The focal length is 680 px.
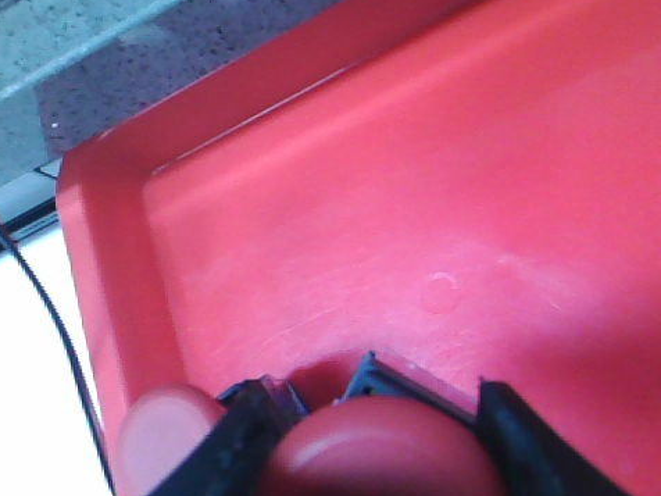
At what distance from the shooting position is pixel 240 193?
0.302 metres

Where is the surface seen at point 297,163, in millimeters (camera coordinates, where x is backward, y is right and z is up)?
(-294, -14, 36)

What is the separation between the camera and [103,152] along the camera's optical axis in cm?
29.7

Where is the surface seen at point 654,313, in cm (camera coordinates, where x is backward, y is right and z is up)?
(-22.7, 11.0, -2.2)

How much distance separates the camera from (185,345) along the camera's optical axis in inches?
11.66

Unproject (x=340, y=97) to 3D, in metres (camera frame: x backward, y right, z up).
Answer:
(-0.292, 0.005, 0.064)

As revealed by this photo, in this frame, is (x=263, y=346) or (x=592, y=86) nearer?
(x=592, y=86)

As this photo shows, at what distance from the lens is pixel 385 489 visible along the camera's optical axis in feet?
0.284

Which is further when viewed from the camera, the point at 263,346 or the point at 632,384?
the point at 263,346

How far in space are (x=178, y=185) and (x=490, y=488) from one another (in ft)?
0.824

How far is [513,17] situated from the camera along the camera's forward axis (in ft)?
0.889

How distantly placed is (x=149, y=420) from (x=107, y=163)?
0.451 feet

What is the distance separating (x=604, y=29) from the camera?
256mm

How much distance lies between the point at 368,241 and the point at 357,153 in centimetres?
3.8

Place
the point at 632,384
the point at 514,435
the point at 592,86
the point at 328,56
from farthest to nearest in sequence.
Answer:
the point at 328,56
the point at 592,86
the point at 632,384
the point at 514,435

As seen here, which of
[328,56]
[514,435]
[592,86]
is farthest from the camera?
[328,56]

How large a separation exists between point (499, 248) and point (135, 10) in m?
0.149

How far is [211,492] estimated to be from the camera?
82 mm

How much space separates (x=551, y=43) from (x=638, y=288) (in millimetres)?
100

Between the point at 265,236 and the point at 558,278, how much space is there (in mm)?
121

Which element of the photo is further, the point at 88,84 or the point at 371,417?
the point at 88,84

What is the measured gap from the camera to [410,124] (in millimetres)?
278

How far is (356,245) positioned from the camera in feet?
0.904
